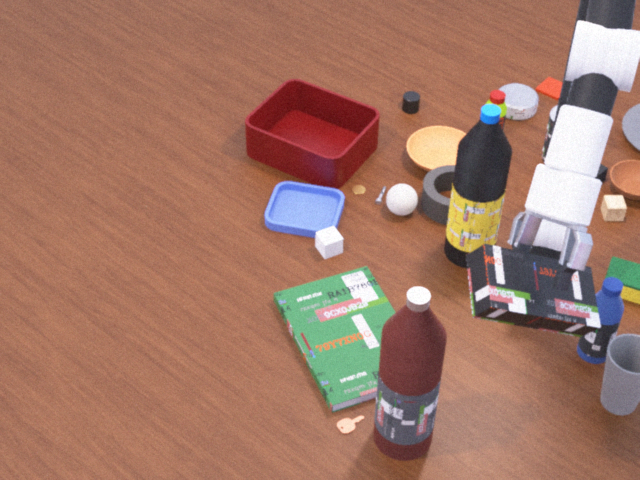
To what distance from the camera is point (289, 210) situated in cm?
196.1

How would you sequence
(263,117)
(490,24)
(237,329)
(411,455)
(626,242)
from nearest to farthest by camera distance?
1. (411,455)
2. (237,329)
3. (626,242)
4. (263,117)
5. (490,24)

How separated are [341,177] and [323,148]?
117 mm

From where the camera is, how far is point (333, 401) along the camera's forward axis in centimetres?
163.3

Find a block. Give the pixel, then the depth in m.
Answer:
(329, 242), 1.856 m

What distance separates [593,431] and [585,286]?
33.5 cm

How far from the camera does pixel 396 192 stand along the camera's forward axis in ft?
6.315

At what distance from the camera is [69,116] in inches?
84.82

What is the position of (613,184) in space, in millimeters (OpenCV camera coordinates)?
(542, -103, 1986)

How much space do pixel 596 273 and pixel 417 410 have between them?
531mm

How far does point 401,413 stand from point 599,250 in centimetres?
59.5

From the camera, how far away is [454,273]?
1.857 m

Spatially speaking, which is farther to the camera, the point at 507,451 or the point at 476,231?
the point at 476,231

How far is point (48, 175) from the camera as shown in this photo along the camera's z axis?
79.74 inches

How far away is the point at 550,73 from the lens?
2282 millimetres

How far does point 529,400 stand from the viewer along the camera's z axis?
1.664 meters

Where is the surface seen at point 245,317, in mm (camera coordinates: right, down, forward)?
(-123, 128, 1778)

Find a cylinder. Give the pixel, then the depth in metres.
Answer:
[411,102], 2.153 metres

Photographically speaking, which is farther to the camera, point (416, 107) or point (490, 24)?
point (490, 24)
